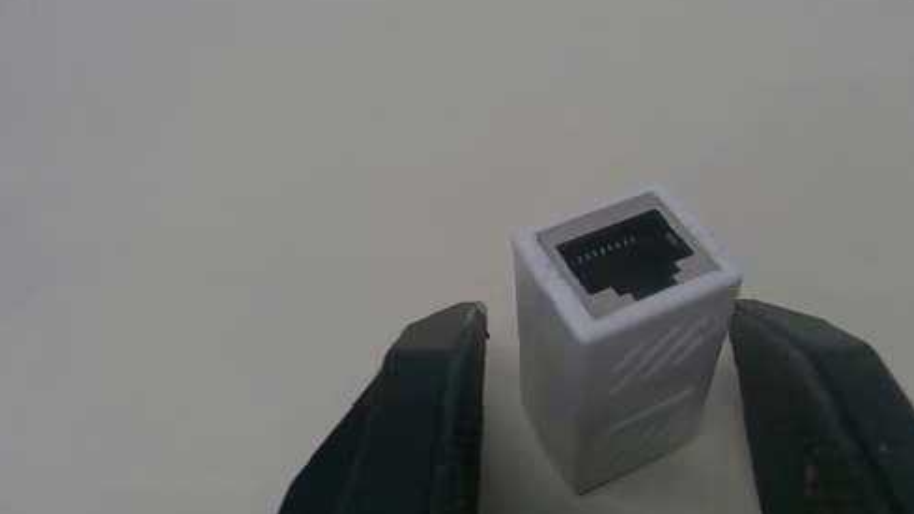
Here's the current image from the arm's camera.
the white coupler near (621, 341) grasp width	3.0cm
